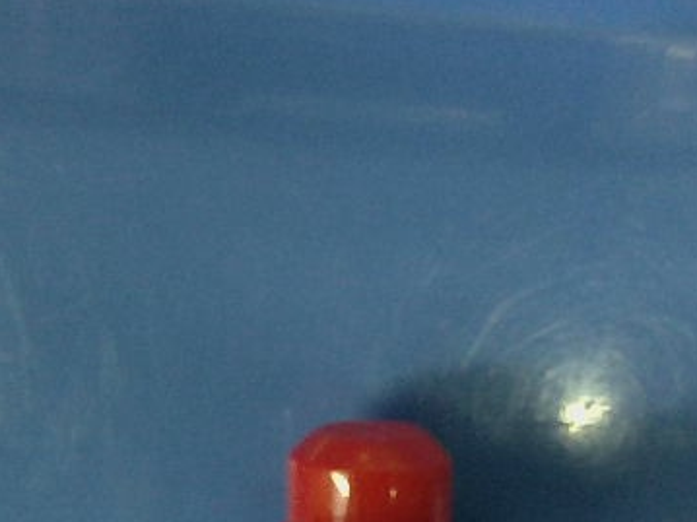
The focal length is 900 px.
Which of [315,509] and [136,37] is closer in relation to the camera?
[315,509]

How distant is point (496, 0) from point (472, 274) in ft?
0.16

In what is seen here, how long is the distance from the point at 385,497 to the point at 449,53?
0.08m

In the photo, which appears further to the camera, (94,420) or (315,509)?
(94,420)

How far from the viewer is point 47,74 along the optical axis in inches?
6.32

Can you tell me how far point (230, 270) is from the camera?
0.17 meters

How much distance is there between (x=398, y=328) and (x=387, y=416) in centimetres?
1.7

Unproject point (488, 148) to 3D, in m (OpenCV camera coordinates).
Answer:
(0.025, -0.020, 0.167)

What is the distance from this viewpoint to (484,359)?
0.557ft

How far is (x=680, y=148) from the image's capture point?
0.557ft

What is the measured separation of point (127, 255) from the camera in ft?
0.54

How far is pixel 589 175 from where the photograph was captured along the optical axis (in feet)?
0.55

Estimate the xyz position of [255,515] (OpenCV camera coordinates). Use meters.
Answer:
(-0.018, 0.049, 0.168)

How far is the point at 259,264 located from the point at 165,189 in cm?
2.2

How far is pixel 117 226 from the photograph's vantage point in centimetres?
16.3

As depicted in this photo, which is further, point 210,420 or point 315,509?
point 210,420

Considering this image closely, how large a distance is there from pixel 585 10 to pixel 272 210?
0.217ft

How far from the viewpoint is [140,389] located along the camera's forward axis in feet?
0.54

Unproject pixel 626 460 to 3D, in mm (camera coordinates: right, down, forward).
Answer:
(54, 39, 173)

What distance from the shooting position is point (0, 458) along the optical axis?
16.4 cm

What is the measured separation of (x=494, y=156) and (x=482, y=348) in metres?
0.04
